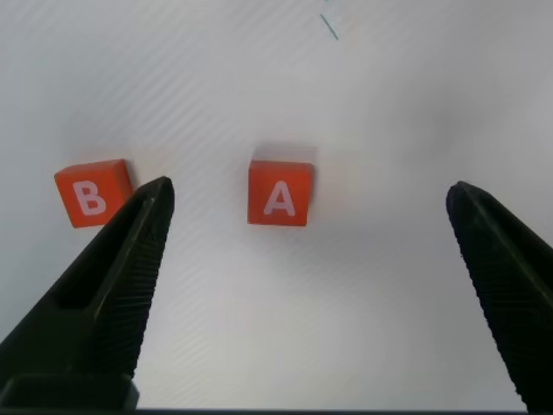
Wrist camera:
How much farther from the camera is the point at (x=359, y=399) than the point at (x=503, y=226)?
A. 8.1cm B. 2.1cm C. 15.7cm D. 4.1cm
C
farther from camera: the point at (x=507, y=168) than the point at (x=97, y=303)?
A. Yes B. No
A
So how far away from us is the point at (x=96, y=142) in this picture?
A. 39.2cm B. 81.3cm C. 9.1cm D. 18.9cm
D
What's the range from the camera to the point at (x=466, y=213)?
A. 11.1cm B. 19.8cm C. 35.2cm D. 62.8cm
A
